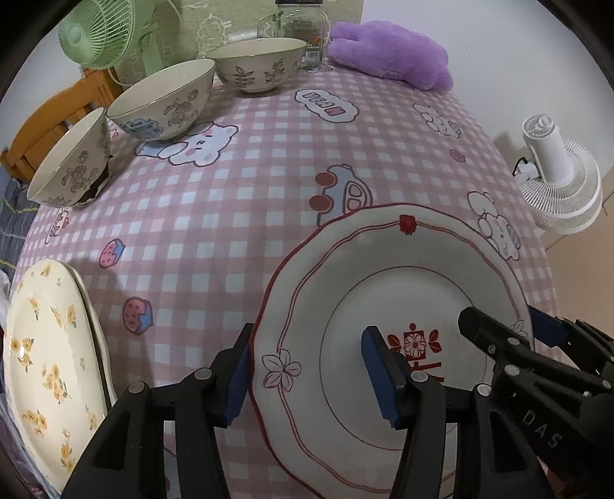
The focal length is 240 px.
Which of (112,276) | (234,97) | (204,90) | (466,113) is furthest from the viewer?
(466,113)

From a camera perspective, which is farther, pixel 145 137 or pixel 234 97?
pixel 234 97

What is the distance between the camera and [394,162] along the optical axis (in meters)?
0.191

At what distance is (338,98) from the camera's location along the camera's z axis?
239 mm

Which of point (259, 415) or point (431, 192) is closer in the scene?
point (259, 415)

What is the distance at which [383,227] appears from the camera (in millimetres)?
125

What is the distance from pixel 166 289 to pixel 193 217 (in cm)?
5.7

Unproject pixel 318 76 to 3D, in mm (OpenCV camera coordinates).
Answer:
(13, -285, 266)

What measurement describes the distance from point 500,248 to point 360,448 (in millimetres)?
197

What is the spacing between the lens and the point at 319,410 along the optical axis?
0.318 feet

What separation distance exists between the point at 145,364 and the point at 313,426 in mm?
111

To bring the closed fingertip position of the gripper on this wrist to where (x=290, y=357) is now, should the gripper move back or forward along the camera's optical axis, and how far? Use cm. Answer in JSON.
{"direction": "back", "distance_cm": 3.2}

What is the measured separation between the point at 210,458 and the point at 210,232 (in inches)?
5.59

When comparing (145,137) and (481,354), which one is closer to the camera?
(481,354)

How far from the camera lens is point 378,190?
0.577 ft

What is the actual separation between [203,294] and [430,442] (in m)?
0.139

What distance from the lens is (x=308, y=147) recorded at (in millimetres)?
192

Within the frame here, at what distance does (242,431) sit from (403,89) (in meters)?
0.450

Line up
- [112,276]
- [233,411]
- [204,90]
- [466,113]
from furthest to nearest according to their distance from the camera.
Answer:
[466,113], [204,90], [112,276], [233,411]

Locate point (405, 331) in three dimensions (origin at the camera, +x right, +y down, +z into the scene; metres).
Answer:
(0.055, 0.036, 0.124)

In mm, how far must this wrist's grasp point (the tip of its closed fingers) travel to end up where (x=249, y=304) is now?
38

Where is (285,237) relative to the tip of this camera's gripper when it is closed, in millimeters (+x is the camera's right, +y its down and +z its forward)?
(-16, -55, 25)

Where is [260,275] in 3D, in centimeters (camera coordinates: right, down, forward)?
(-3.0, 0.4, 14.4)

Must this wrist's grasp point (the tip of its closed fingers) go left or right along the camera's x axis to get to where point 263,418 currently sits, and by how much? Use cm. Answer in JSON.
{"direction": "left", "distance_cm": 1.9}

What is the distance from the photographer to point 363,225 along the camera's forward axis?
0.122m

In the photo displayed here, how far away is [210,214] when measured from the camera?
6.29 inches

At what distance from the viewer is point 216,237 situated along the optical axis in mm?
153
